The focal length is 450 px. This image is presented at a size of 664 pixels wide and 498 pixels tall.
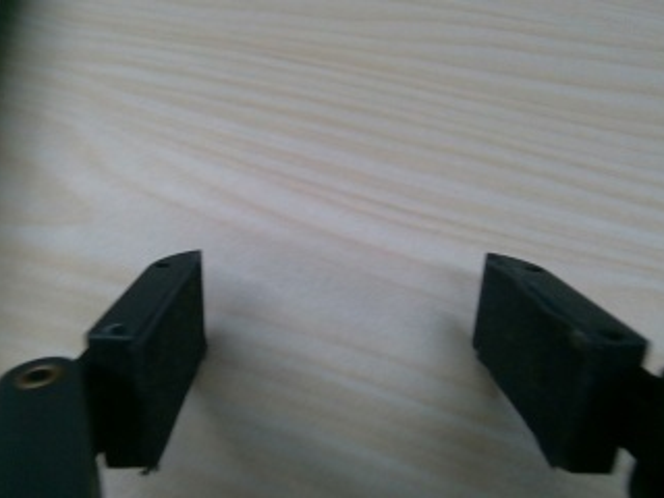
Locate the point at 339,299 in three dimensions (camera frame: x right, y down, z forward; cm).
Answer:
(0.2, 1.3, 11.2)

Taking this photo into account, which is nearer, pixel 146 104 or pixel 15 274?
pixel 15 274

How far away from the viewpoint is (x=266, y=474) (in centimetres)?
9.1

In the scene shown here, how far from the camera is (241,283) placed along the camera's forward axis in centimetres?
11.2

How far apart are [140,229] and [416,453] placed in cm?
8.7

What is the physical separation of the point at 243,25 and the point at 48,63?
0.07m

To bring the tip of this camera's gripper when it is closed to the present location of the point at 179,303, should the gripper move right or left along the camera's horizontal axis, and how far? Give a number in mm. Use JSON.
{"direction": "left", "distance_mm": 25}

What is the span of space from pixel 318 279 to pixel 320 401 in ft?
0.10

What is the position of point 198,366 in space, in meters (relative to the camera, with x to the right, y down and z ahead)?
(-0.030, 0.026, 0.099)

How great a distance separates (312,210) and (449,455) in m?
0.07

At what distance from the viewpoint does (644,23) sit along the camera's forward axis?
179 mm

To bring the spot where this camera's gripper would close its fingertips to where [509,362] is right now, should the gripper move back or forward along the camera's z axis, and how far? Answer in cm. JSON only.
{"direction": "back", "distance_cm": 3.1}

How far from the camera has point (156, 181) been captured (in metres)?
0.13

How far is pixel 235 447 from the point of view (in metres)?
0.09

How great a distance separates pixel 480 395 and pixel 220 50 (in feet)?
0.45

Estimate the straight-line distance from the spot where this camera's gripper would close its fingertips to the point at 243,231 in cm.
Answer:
2.7

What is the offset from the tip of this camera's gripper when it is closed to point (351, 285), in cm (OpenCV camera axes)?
(0.5, 0.3, 0.1)

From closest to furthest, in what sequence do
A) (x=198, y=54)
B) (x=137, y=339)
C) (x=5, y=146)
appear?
(x=137, y=339) → (x=5, y=146) → (x=198, y=54)

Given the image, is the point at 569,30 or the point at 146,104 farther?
the point at 569,30

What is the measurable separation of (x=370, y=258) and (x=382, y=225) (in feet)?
0.04

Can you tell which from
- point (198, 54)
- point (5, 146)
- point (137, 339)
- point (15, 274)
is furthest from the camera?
point (198, 54)

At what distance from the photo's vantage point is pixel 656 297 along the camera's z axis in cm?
11.9

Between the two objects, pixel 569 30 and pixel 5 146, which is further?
pixel 569 30

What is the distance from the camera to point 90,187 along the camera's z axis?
12.4 centimetres

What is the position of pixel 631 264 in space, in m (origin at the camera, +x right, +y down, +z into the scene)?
(0.078, 0.004, 0.123)

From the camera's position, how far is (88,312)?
0.10m

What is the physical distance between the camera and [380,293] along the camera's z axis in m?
0.11
